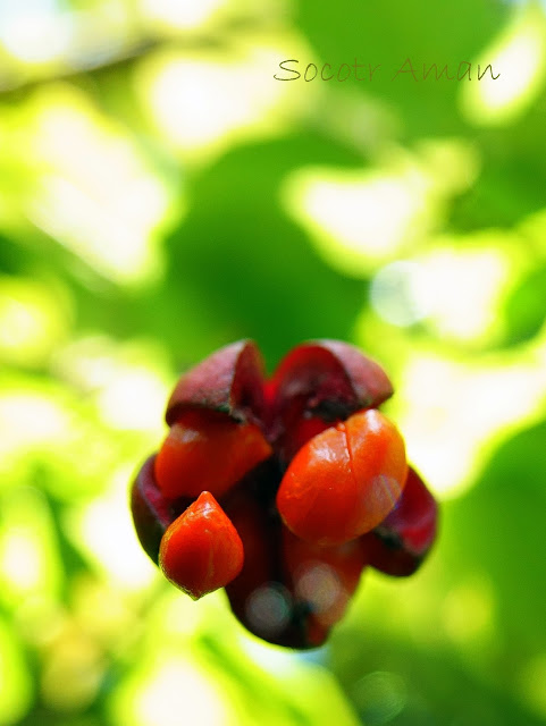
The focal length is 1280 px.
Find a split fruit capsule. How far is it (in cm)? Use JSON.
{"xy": [283, 488], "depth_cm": 5.9}
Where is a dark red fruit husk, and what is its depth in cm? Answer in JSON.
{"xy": [405, 531], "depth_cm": 6.5}
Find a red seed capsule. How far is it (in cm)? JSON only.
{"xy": [344, 480], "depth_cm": 5.8}
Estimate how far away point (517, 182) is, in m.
0.093
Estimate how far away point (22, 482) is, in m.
0.087
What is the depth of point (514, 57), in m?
0.096
